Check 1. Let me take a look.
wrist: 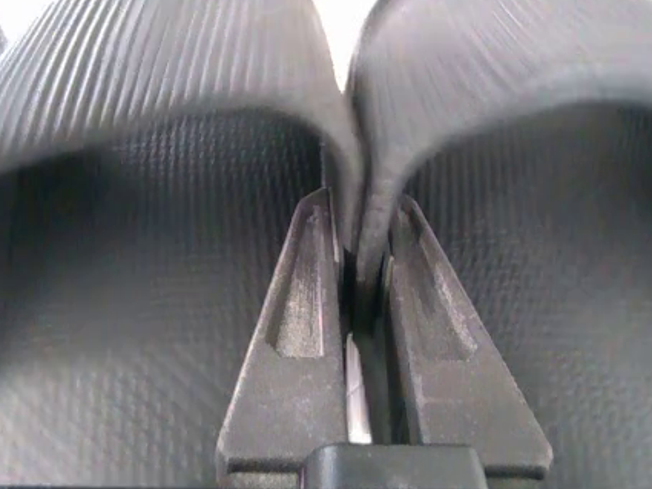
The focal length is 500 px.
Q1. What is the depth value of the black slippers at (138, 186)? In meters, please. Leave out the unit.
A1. 0.130

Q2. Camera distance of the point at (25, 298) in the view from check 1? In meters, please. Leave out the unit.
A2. 0.117

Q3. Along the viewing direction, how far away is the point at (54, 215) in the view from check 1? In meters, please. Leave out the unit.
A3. 0.125

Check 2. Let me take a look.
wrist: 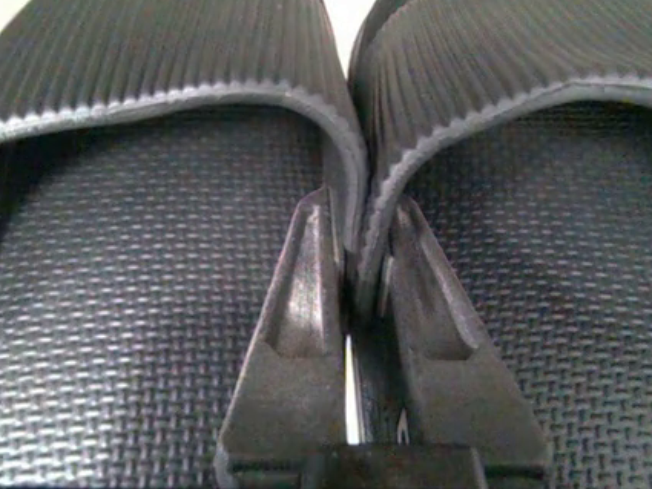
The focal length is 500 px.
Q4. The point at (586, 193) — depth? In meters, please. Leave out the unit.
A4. 0.153

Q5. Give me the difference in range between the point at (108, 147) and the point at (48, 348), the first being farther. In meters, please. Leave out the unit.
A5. 0.021

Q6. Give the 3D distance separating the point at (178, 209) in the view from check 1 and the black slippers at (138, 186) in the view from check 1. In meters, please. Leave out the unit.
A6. 0.013

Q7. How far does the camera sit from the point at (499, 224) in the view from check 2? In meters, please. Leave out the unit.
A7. 0.148

